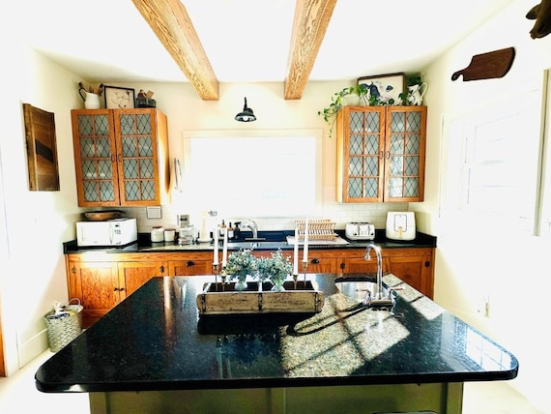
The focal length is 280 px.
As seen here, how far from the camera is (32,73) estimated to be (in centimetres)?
247

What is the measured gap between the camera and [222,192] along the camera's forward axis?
3465 millimetres

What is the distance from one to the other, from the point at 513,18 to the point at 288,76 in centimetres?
170

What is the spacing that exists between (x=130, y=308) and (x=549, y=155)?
104 inches

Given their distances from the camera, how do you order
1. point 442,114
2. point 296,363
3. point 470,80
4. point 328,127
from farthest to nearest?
point 328,127 → point 442,114 → point 470,80 → point 296,363

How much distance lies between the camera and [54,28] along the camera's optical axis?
215 centimetres

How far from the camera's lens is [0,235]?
2177mm

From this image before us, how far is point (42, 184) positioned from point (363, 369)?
9.76 ft

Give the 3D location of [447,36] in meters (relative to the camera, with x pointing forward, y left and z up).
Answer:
(2.43, -1.44, 1.43)

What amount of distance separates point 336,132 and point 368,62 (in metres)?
0.76

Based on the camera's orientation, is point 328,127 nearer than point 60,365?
No

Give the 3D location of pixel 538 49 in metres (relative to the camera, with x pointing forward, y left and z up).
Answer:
(1.84, -1.66, 0.99)

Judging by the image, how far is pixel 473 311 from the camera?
2432 mm

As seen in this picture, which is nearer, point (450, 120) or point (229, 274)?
point (229, 274)

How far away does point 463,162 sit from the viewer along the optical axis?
8.78 ft

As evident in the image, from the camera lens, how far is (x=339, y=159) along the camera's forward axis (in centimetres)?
322

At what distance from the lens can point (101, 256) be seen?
285 cm

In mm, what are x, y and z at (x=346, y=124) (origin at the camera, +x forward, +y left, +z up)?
(3062, -756, 882)

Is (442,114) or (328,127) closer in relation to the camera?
(442,114)

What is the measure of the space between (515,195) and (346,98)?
190 centimetres

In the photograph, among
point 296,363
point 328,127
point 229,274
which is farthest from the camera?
point 328,127

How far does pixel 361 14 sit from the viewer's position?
206cm

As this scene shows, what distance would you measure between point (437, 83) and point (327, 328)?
278cm
